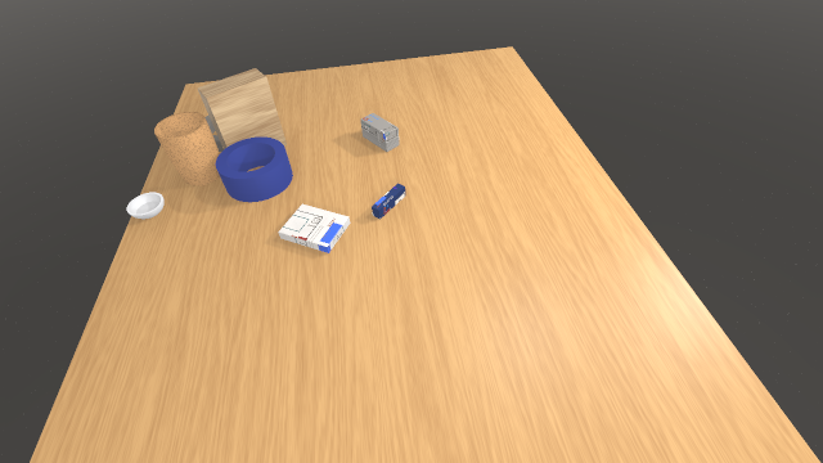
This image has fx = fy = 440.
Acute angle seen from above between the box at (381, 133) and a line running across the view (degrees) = 47
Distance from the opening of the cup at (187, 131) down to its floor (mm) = 93
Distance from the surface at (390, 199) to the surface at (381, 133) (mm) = 154
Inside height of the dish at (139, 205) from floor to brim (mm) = 12
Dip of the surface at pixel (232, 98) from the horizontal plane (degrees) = 89
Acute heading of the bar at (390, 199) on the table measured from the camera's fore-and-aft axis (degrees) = 39
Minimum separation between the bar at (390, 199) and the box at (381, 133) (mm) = 108
